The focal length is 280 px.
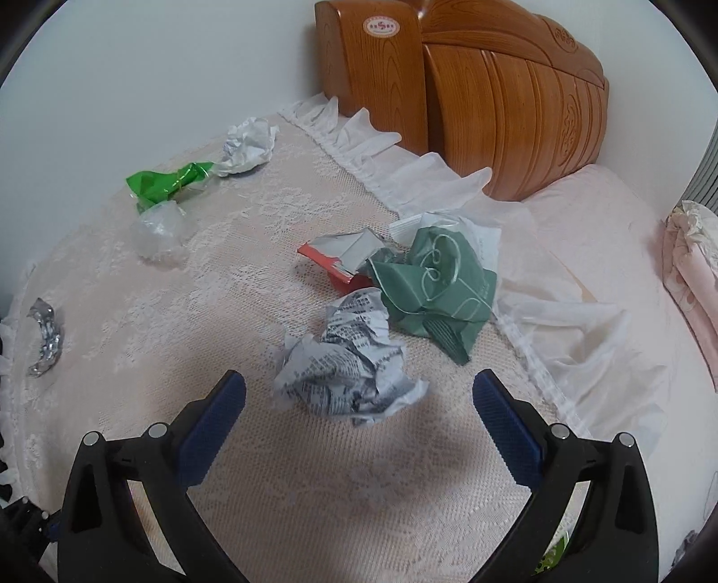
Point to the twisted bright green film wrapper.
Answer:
(166, 179)

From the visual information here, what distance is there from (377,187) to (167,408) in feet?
0.80

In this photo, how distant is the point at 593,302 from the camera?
0.458 feet

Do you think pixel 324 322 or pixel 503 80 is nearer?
pixel 324 322

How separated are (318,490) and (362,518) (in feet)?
0.09

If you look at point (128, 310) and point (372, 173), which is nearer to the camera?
point (128, 310)

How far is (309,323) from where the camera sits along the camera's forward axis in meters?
0.17

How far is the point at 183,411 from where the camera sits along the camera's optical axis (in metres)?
0.07

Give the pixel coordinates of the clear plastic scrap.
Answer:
(157, 233)

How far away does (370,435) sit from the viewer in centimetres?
13.1

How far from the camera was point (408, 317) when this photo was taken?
0.476 ft

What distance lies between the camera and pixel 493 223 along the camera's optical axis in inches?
7.41

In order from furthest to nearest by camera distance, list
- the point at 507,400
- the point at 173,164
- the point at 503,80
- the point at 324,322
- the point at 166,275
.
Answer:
the point at 503,80
the point at 173,164
the point at 166,275
the point at 324,322
the point at 507,400

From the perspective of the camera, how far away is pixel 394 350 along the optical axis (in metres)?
0.12

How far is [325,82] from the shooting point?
0.34 metres

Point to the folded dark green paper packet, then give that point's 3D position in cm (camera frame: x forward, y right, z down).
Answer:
(440, 286), at (13.9, 4.3, -0.5)

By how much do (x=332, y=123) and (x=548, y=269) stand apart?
0.30 m

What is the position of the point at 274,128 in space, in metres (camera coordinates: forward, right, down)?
(0.286, -0.102, -0.207)

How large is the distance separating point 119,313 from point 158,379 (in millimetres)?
93

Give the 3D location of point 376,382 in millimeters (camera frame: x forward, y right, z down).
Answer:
(113, 8, 36)
